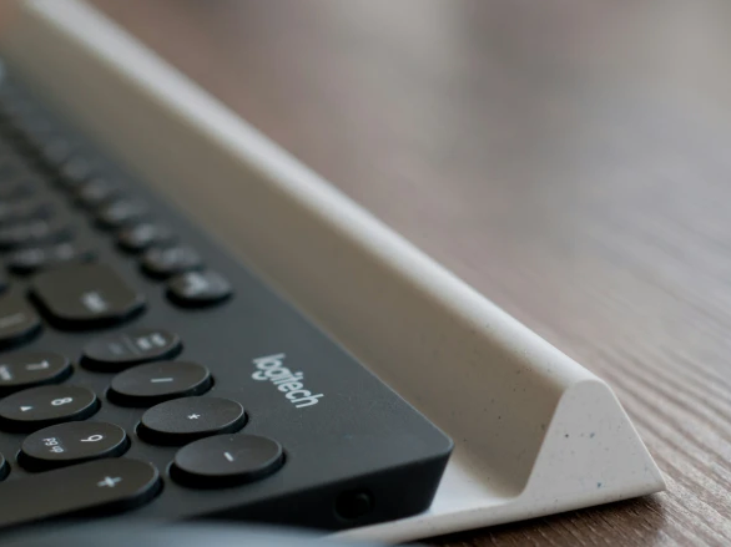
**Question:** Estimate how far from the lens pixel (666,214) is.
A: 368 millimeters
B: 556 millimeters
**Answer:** A

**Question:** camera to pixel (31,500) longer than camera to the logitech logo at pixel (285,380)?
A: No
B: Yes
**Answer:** A

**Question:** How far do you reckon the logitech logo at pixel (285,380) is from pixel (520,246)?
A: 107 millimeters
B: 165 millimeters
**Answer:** A

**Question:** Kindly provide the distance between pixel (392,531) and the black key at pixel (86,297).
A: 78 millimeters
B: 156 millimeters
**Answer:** A

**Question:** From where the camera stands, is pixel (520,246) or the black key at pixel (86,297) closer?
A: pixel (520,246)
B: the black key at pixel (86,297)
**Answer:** B

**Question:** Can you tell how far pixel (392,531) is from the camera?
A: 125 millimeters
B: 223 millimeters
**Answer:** B

